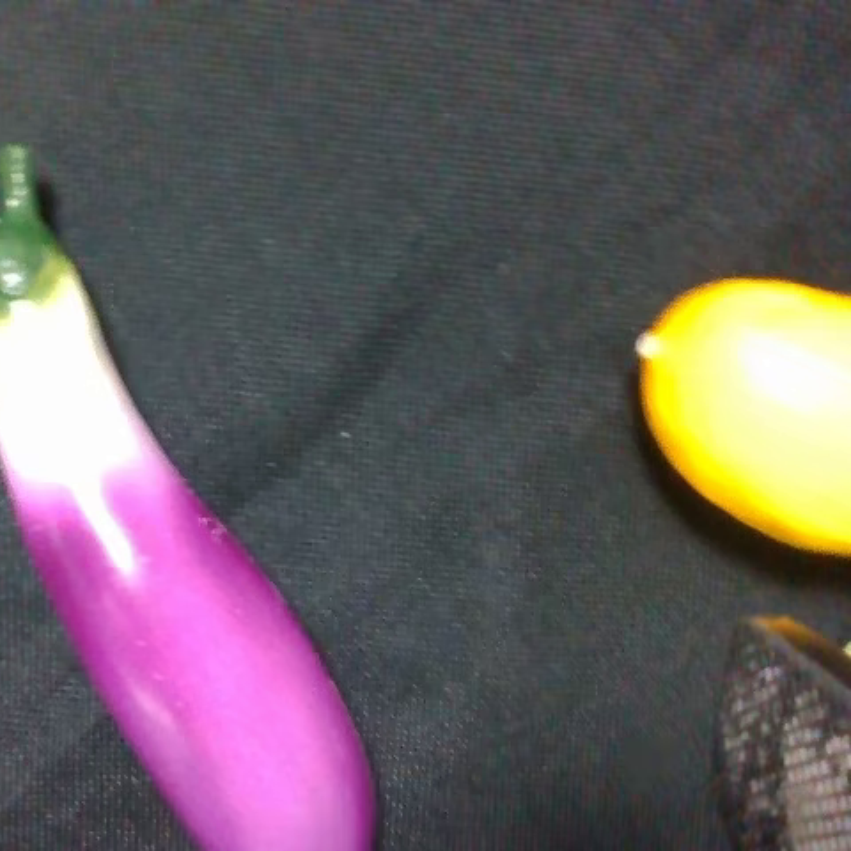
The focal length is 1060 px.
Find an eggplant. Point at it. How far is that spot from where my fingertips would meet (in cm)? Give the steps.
Where the fingertips would meet: at (320, 706), depth ≈ 12.0 cm
Eggplant: at (160, 621), depth ≈ 23.7 cm
Forward = object depth - fingertip depth = 23.7 - 12.0 = 11.7 cm
Right of the fingertips ≈ -3.1 cm
Down from the fingertips ≈ 1.1 cm
Distance = √(forward² + right² + down²) = √(11.7² + (-3.1)² + 1.1²) = 12.2 cm
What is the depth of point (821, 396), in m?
0.238
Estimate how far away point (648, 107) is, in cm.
27.9
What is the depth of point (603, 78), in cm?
27.7
